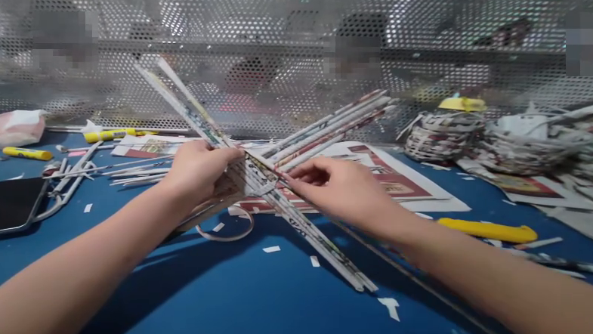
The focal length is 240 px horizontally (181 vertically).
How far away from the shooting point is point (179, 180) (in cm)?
19.7

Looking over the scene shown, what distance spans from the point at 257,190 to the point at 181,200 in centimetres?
9.3

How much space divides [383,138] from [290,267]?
0.644 m

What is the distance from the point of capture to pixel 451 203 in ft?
1.701

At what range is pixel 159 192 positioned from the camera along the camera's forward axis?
0.611 feet

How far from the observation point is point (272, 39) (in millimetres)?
4316

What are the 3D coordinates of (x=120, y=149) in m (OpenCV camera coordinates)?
(-0.398, -0.055, 0.478)

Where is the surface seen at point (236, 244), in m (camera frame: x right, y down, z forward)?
(-0.078, 0.137, 0.309)

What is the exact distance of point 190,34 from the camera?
341.6 centimetres

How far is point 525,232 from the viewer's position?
0.458 metres

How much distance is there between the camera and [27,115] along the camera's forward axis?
16.89 inches

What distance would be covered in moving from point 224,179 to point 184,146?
67 millimetres

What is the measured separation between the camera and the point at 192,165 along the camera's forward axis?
0.682 feet

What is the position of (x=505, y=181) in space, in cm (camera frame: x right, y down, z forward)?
(41.1, 4.3, 64.8)

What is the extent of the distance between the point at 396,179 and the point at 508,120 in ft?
1.039

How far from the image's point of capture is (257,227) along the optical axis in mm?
348
